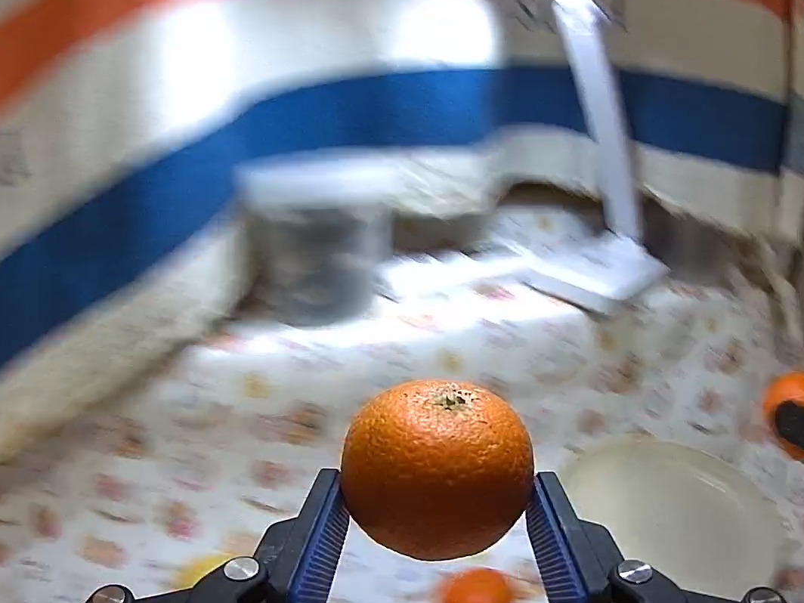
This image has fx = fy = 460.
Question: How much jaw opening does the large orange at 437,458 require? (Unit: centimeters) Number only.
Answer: 5

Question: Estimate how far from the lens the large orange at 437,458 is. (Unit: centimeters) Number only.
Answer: 10

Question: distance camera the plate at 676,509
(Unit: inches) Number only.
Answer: 13

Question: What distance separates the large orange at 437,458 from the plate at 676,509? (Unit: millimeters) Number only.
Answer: 315

